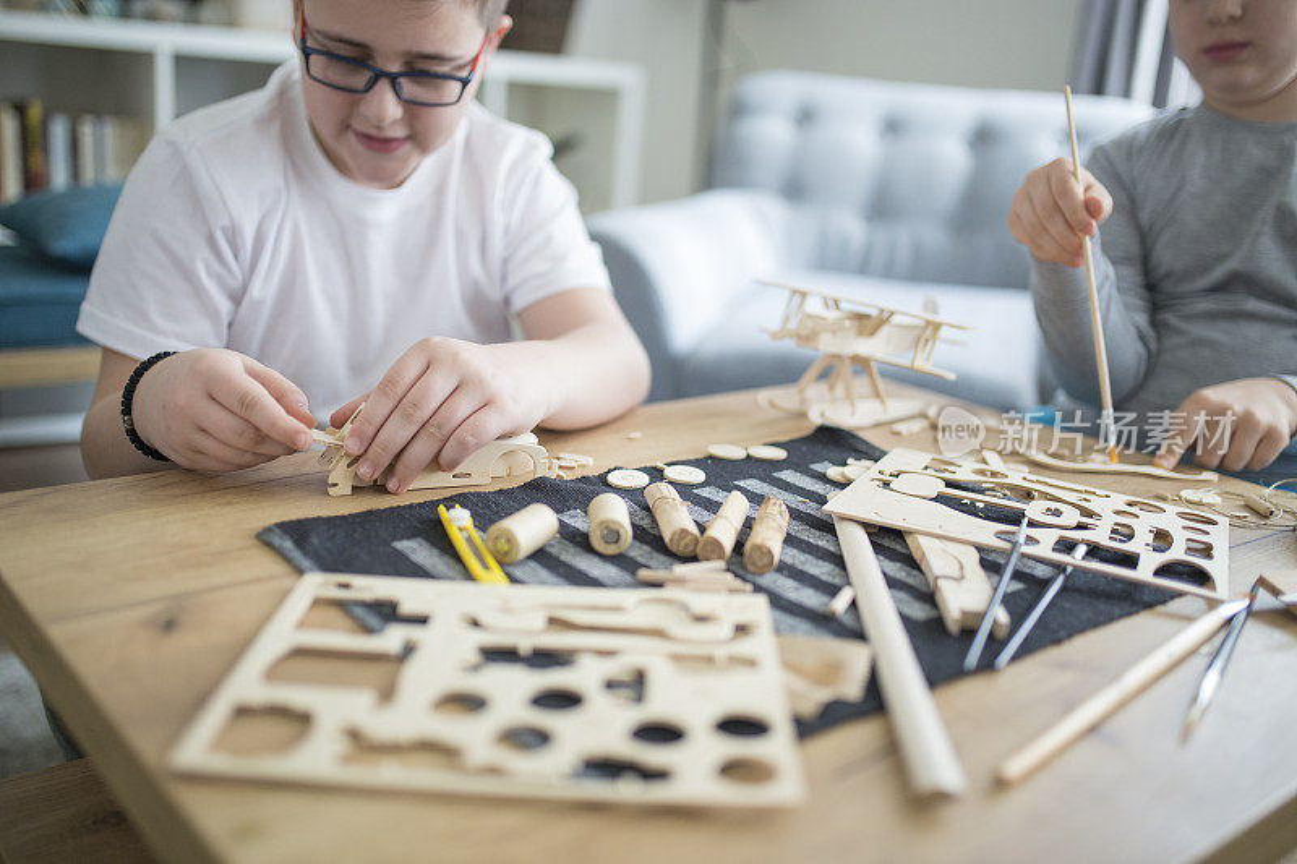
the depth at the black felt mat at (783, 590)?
646 mm.

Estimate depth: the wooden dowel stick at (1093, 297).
900 mm.

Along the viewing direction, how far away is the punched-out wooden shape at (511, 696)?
531 mm.

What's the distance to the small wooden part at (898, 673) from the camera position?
566 mm.

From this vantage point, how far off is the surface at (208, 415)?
722 mm.

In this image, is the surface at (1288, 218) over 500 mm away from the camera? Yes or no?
Yes.

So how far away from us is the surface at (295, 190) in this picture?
947 mm.

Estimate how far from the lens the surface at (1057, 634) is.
626 mm.

